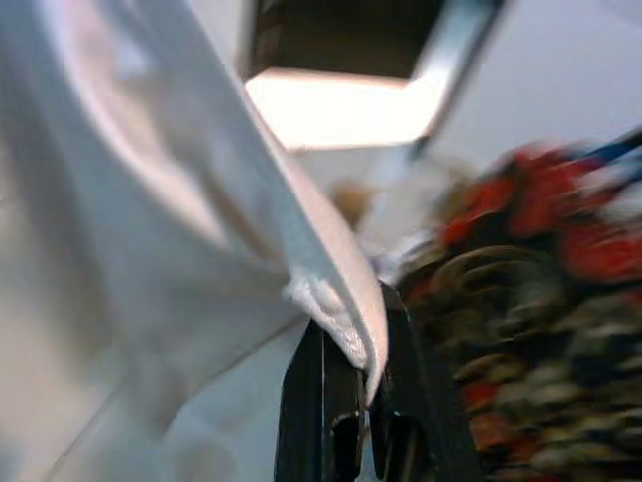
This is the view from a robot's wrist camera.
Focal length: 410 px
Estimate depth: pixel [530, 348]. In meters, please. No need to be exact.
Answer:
0.33 m
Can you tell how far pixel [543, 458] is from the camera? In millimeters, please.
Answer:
379 mm
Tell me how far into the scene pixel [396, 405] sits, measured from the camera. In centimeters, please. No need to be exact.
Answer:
7 cm
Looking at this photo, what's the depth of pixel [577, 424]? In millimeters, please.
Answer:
338 mm
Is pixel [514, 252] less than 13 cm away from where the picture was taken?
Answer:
No
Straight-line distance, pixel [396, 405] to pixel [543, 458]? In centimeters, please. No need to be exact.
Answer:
41 cm
